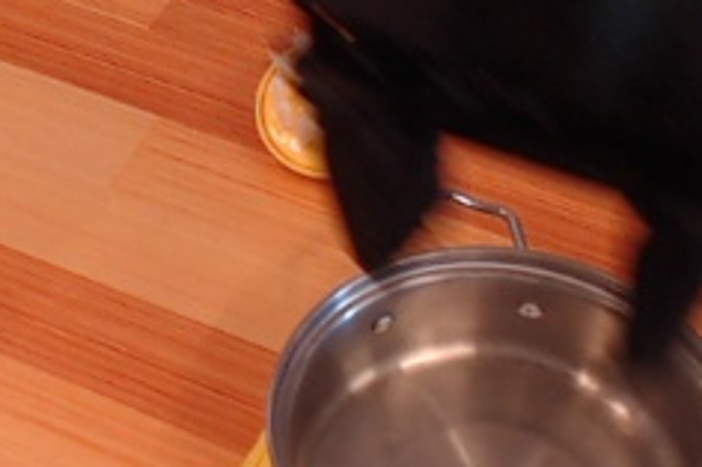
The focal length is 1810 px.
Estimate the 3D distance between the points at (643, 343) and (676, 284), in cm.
2.1
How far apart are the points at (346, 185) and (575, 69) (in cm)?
6.1
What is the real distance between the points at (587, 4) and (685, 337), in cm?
7.1
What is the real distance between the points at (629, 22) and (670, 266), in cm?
4.3
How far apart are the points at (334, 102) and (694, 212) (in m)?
0.066
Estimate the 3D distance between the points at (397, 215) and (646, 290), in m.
0.055
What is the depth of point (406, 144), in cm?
34.6
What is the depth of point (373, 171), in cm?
33.2
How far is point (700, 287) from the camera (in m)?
0.304
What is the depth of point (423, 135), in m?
0.347
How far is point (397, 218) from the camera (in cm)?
35.0
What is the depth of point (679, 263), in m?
0.303
